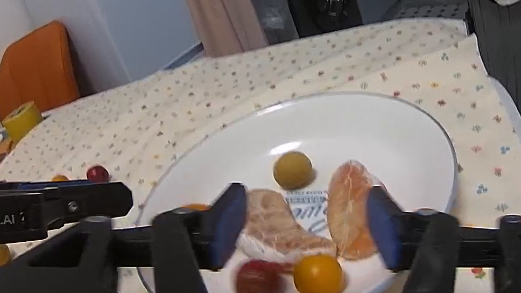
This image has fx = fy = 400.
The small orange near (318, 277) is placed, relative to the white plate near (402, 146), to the left in this shot.
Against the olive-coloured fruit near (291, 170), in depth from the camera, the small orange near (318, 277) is closer.
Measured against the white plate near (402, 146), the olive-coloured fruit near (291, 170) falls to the left in the image.
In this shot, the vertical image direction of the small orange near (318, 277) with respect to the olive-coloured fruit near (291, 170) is down.
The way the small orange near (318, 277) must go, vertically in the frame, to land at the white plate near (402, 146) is up.
